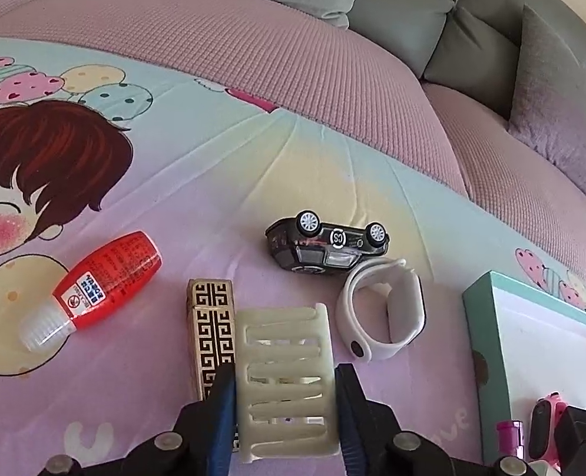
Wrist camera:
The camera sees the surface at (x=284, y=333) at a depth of 0.117 meters.
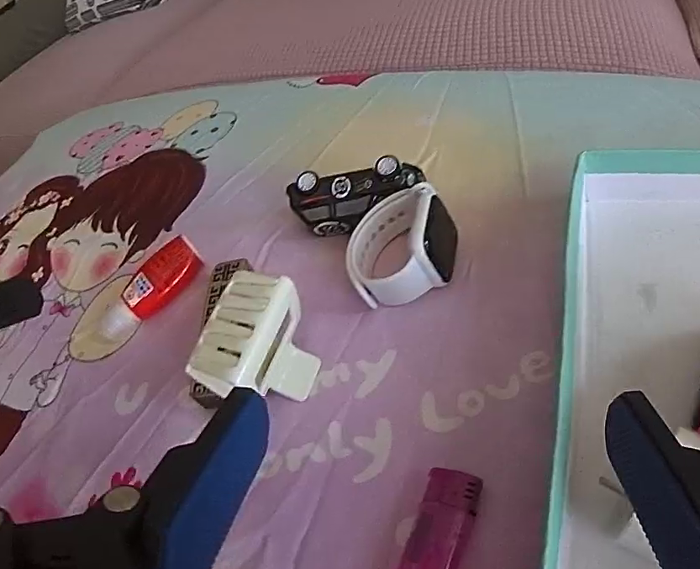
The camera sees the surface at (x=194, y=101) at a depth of 0.471 meters.
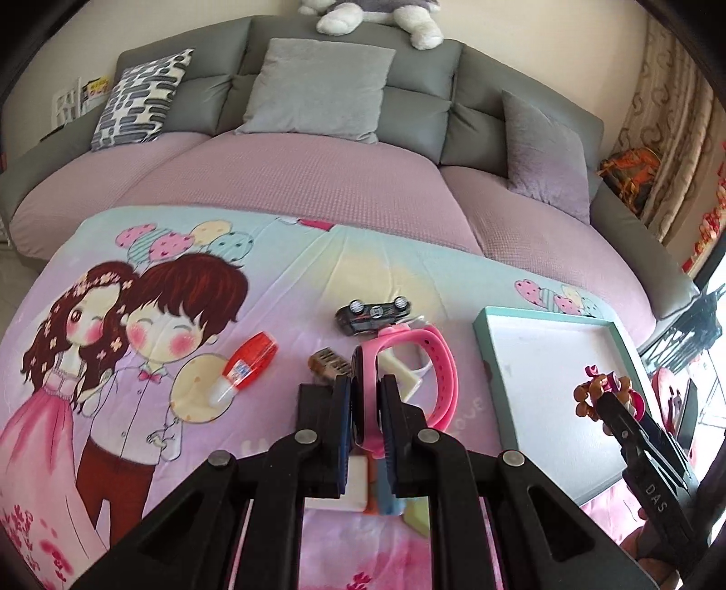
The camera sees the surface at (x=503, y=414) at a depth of 0.219 meters.
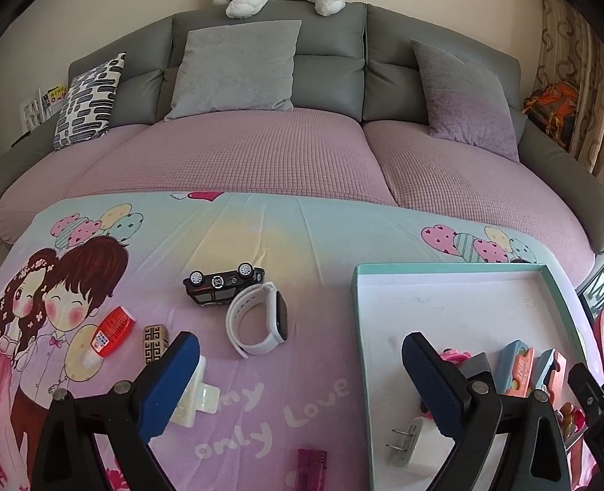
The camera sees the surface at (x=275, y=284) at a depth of 0.238 meters.
